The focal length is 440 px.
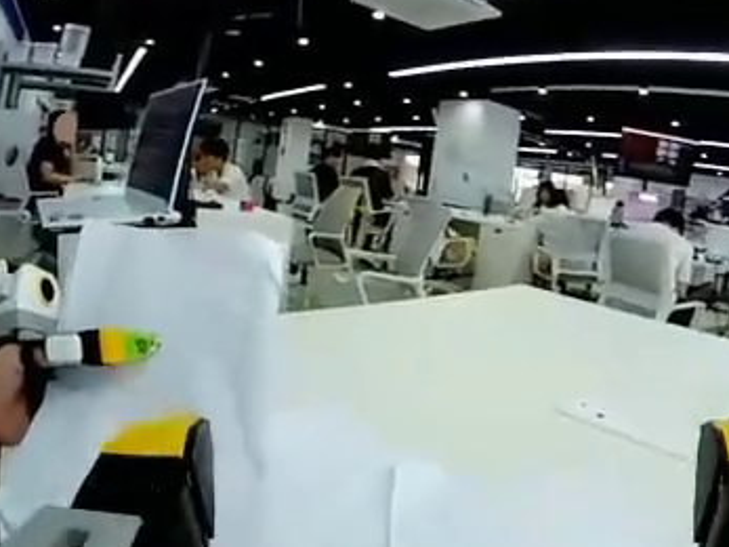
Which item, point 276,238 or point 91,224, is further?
point 276,238

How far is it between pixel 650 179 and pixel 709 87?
2470mm

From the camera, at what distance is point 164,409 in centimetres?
29.7

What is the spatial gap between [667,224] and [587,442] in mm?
2340

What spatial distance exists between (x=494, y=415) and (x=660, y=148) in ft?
9.200

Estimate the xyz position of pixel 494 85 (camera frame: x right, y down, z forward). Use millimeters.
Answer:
(1471, -2201, 4673)

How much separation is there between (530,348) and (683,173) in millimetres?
2624

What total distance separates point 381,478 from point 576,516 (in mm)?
165

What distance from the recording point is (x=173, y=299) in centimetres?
34.4

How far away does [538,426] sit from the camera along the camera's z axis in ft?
1.456

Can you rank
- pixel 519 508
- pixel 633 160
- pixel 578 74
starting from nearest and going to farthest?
pixel 519 508 → pixel 633 160 → pixel 578 74

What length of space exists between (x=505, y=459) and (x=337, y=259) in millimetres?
2822

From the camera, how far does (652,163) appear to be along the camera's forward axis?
96.18 inches

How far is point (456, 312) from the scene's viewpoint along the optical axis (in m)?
0.875

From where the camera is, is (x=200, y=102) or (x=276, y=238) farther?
(x=276, y=238)

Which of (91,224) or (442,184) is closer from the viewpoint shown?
(91,224)

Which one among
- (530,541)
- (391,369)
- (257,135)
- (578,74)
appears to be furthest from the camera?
(257,135)

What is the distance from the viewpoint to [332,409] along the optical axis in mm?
463

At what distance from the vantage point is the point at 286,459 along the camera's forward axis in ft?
1.197

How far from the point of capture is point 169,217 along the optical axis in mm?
726

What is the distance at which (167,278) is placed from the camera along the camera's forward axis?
353 millimetres

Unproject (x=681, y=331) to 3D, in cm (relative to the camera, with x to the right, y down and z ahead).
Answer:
(68.5, 14.7, 78.7)

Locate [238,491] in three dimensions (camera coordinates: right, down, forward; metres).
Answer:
(-0.090, 0.145, 0.265)
